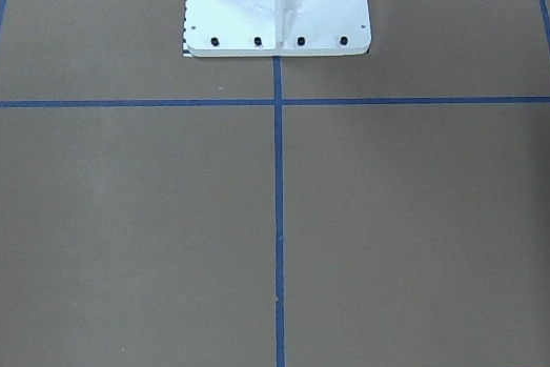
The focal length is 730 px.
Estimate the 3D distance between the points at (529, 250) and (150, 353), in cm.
48.4
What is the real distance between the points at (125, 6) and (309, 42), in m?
0.280
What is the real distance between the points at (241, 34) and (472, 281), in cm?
48.1
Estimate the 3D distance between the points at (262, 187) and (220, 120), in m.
0.123
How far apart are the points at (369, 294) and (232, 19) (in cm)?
45.7
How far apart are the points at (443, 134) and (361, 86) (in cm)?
13.4
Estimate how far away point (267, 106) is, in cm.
99.1
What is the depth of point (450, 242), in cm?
92.0
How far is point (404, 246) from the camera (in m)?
0.917
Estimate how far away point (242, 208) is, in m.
0.927
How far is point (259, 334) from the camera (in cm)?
85.4
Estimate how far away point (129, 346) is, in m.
0.844
